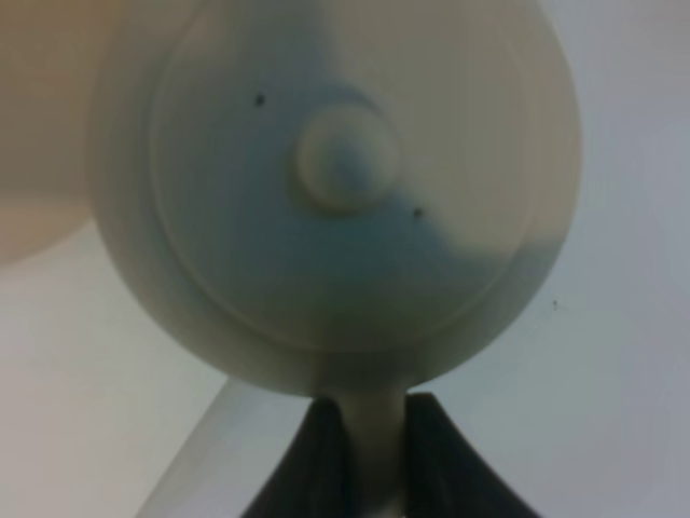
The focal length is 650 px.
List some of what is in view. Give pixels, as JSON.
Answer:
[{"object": "brown teapot", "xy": [345, 183]}]

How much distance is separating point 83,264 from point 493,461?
0.21 m

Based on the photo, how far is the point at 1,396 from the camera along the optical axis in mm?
278

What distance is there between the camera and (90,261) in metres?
0.25

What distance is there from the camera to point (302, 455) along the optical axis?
95 millimetres

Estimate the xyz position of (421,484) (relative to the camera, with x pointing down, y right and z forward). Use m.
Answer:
(0.032, 0.011, 0.095)

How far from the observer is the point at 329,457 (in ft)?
0.31

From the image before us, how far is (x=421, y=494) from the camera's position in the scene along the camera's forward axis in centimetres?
9.6

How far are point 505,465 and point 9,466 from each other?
0.24 metres

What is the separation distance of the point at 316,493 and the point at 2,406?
24.6 cm

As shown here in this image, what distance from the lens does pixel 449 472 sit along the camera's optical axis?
8.8 centimetres

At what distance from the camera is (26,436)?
11.73 inches

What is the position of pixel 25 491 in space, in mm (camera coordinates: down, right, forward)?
(110, -153, 316)

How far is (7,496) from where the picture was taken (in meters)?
0.32
